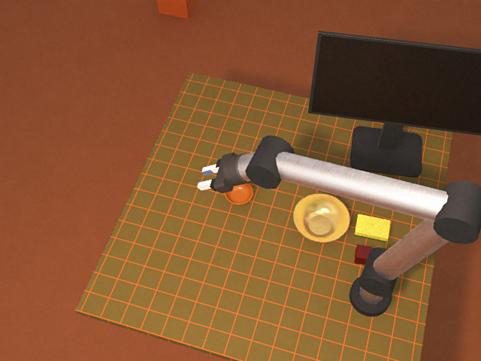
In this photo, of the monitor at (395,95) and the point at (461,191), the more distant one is the monitor at (395,95).
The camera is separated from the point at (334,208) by 1.73 metres.
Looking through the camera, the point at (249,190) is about 1.78 metres away.
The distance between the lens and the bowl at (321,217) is 1.73 metres.
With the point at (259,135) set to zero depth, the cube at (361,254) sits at -0.28 metres.
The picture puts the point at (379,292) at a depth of 1.45 metres.
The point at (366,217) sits 1.71 metres from the camera.
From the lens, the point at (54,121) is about 3.09 metres away.
